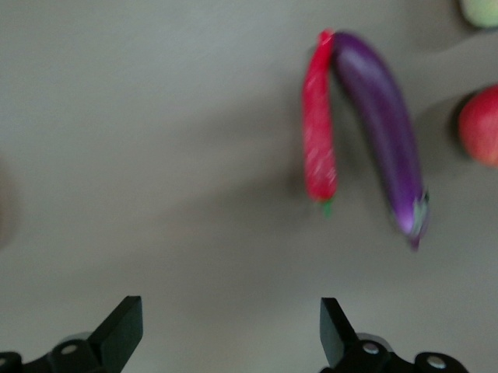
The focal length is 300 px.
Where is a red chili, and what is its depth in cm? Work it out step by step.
Position in the image: (320, 174)
Endpoints: (317, 45), (321, 201)
Apparent size = √((321 - 317)² + (201 - 45)²) = 156 px
Actual size ≈ 14.8 cm
Distance from the camera = focal length · actual size / apparent size = 300 · 14.8 / 156 = 28.5 cm
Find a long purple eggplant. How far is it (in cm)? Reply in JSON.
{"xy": [366, 77], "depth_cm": 25.2}
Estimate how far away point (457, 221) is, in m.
0.344
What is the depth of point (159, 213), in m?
0.342
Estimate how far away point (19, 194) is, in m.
0.336
